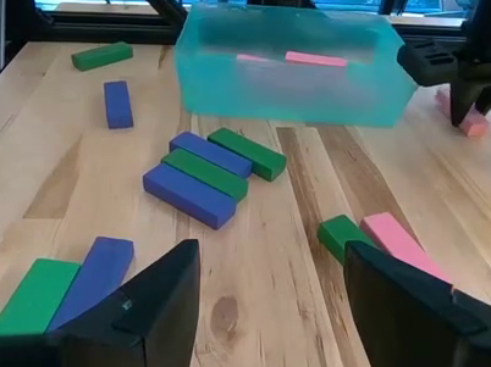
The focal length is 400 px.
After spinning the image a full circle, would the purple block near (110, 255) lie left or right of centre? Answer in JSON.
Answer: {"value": "left"}
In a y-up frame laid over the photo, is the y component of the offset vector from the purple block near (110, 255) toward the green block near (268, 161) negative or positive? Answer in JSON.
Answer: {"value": "positive"}
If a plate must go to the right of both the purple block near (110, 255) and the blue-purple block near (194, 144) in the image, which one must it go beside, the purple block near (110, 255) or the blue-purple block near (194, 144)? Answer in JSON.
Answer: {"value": "the blue-purple block"}
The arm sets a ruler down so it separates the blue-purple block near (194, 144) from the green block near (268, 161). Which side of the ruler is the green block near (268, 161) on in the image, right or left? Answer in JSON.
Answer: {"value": "right"}
